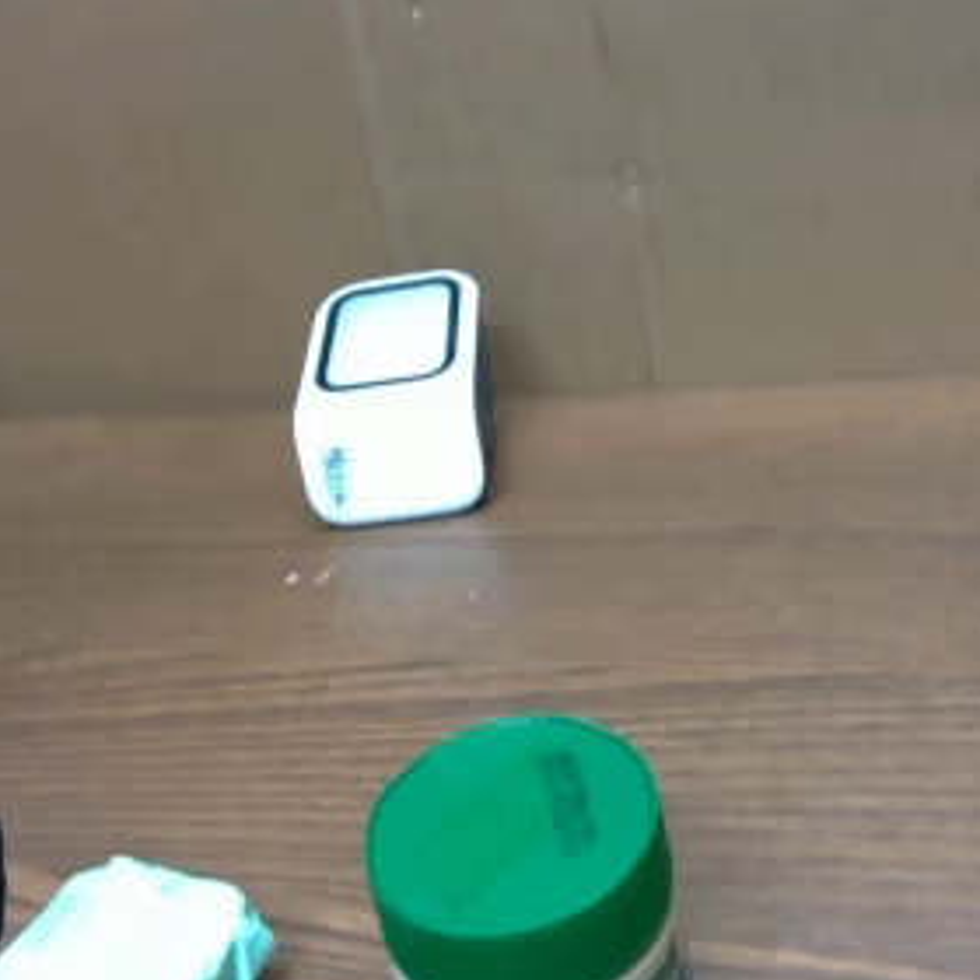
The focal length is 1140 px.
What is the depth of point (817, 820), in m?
0.338
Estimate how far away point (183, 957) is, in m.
0.295
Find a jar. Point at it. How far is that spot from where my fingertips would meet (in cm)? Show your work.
Where the fingertips would meet: pixel (541, 863), depth ≈ 9.5 cm
Jar: pixel (519, 838), depth ≈ 24.0 cm
Ahead = object depth - fingertip depth = 24.0 - 9.5 = 14.5 cm
Right of the fingertips ≈ -0.5 cm
Down from the fingertips ≈ 4.8 cm
Distance = √(ahead² + right² + down²) = √(14.5² + (-0.5)² + 4.8²) = 15.3 cm
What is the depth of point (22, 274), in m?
0.764
